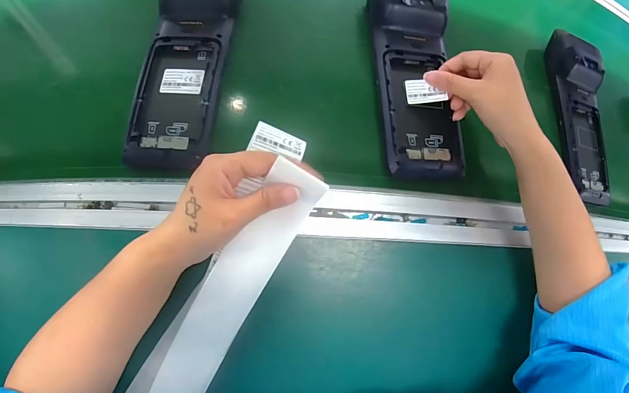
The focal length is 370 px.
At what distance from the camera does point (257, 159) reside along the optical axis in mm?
256

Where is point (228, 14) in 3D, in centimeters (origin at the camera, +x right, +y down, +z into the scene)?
(-8.2, -18.1, 32.2)

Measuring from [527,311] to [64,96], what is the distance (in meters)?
1.166

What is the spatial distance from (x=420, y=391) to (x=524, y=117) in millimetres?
263

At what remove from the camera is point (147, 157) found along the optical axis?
29.5cm

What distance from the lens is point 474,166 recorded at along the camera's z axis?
39.3 centimetres

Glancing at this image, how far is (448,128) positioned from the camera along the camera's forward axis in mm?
336

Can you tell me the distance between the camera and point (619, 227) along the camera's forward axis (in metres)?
0.375

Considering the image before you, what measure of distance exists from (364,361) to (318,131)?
212 mm

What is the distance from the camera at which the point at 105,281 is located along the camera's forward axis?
23.8cm

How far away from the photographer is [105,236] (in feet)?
1.273

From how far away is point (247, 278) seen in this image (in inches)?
10.56

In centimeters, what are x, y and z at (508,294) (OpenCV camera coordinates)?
(19.4, 9.1, 31.9)

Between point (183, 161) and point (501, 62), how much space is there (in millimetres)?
289

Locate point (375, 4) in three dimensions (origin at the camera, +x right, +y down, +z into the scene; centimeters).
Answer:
(6.2, -19.7, 33.5)

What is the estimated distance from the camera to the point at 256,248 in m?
0.267
